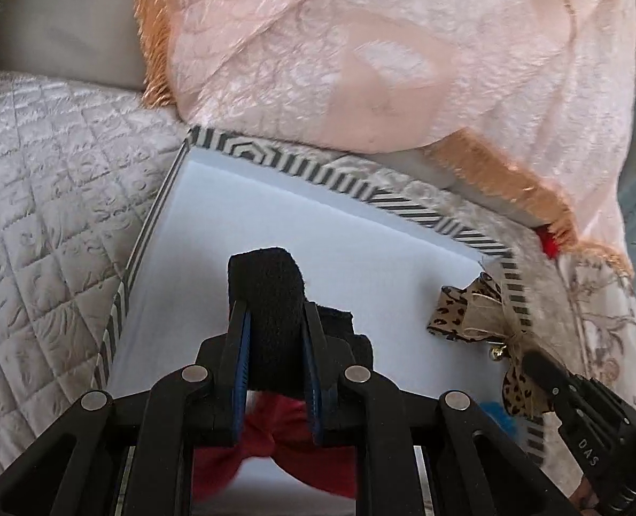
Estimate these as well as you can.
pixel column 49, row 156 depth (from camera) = 17.9 cm
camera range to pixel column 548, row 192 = 36.3 cm
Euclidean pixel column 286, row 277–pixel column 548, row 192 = 42.0 cm
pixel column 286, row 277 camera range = 11.9 cm
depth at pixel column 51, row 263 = 15.0 cm
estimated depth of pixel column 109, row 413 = 5.9 cm
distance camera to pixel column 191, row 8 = 18.9 cm
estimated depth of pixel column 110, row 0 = 19.3 cm
